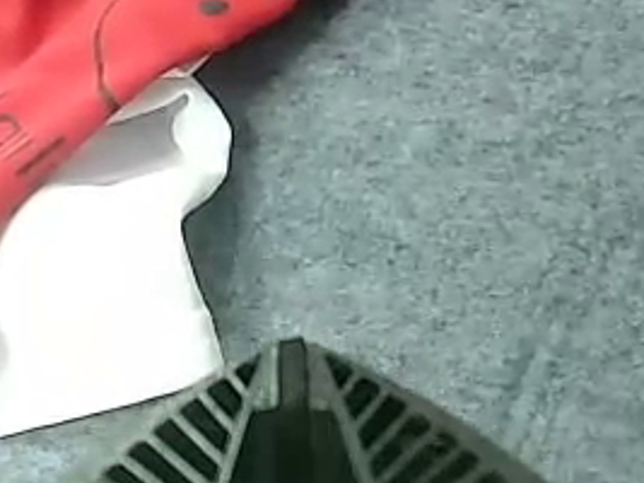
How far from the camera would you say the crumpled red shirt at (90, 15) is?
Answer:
0.367 m
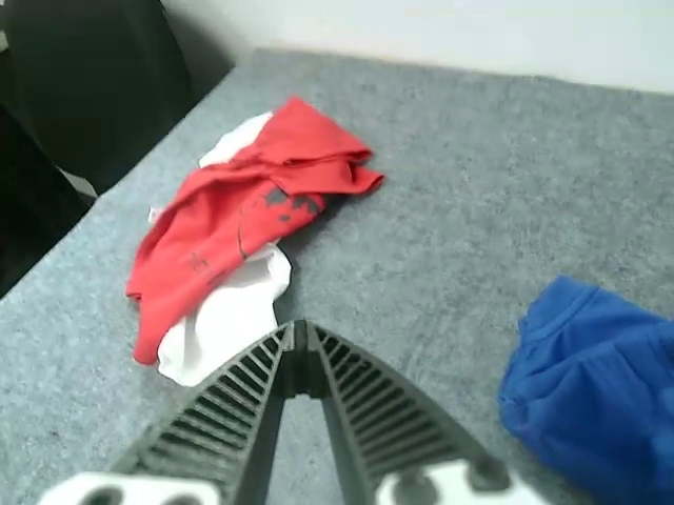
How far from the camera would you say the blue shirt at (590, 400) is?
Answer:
0.278 m
